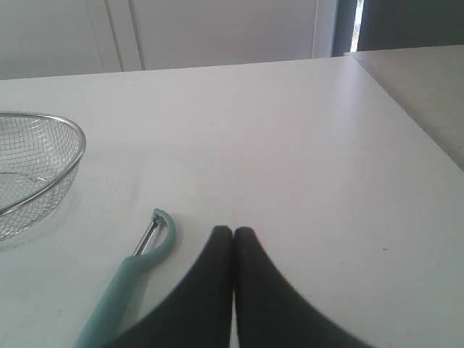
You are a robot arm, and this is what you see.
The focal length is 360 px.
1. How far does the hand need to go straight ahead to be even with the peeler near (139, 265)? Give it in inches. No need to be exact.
6 in.
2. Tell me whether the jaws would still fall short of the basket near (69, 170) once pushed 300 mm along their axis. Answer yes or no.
No
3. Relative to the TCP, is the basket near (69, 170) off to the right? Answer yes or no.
No
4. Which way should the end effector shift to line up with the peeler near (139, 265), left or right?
Confirmed: left.
